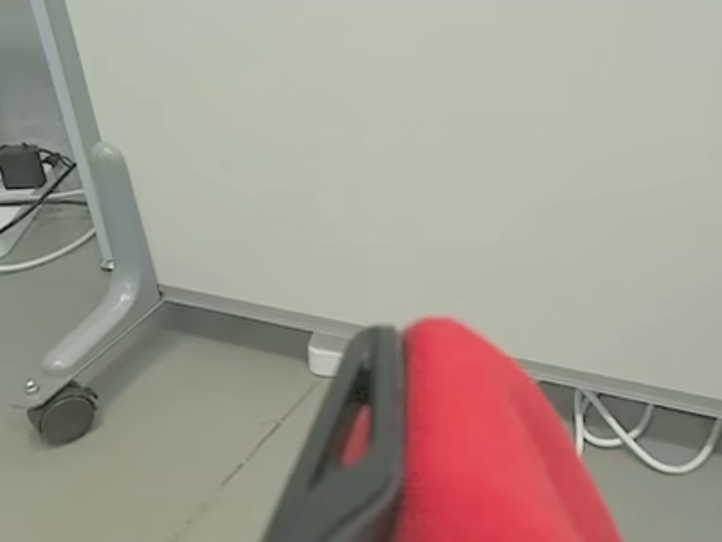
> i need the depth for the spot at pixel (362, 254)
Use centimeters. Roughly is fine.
83 cm
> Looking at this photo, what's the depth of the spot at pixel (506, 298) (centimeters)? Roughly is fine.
78 cm
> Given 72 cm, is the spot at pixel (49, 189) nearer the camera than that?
no
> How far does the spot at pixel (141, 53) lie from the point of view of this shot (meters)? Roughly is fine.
0.83 m
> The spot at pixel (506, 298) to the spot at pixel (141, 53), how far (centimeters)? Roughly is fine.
40 cm
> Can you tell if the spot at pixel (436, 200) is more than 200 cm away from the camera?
no
